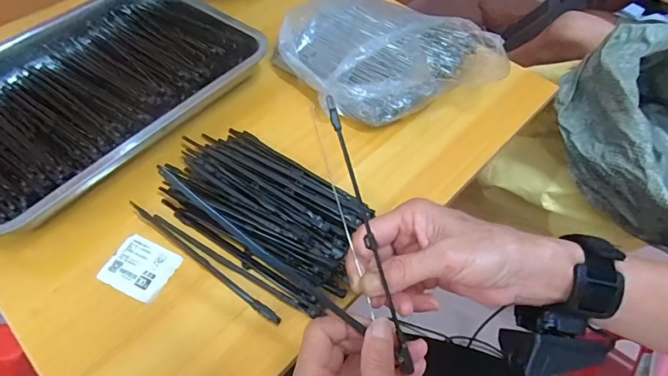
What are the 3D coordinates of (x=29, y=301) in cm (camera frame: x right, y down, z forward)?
(-25.3, 9.4, 35.6)

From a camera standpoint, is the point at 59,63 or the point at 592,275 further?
the point at 59,63

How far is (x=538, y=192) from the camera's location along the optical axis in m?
0.625

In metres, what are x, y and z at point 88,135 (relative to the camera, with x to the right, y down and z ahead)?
(-0.246, -0.053, 0.430)

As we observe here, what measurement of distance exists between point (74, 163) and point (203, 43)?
19.8 cm

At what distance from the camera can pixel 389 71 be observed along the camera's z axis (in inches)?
19.18

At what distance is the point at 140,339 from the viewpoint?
342mm

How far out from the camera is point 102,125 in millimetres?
441

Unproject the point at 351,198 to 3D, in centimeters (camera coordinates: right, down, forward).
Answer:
(1.6, 1.0, 40.7)

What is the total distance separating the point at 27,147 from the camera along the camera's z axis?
0.423 m

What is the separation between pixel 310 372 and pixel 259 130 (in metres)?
0.303

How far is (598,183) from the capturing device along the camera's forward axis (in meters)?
0.560

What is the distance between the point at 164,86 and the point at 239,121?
9.0 centimetres

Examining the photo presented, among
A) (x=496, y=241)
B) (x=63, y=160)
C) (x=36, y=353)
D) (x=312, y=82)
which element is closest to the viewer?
(x=496, y=241)

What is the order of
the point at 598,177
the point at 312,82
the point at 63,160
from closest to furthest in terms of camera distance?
the point at 63,160
the point at 312,82
the point at 598,177

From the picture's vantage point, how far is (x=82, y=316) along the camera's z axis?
35.2cm

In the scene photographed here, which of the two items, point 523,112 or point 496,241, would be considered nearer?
point 496,241

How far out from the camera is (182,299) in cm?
36.4

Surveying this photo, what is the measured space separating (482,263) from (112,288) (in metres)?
0.303

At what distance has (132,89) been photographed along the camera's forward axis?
47.4 centimetres

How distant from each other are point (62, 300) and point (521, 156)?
2.080 feet

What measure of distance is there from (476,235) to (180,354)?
0.241 m

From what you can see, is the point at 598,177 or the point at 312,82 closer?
the point at 312,82
